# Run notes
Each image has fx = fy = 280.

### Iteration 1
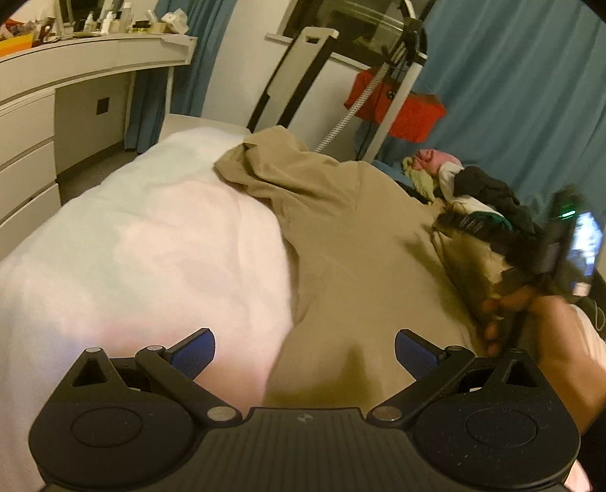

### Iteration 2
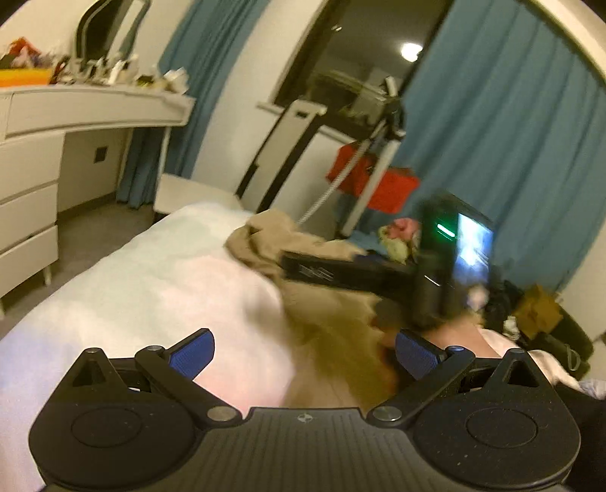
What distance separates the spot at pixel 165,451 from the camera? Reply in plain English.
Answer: From the lens, the spot at pixel 165,451 is about 43 mm away.
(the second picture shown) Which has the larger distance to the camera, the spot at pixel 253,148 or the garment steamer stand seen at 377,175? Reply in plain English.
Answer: Comparing the garment steamer stand seen at 377,175 and the spot at pixel 253,148, the more distant object is the spot at pixel 253,148.
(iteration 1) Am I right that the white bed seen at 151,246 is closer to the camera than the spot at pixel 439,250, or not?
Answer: Yep.
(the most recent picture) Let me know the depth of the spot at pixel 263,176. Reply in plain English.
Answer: In camera coordinates, the spot at pixel 263,176 has a depth of 1121 mm.
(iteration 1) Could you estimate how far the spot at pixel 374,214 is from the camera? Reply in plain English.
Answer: The depth of the spot at pixel 374,214 is 330 mm.
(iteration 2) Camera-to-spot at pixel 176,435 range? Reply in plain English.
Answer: The camera sees the spot at pixel 176,435 at a depth of 48 mm.
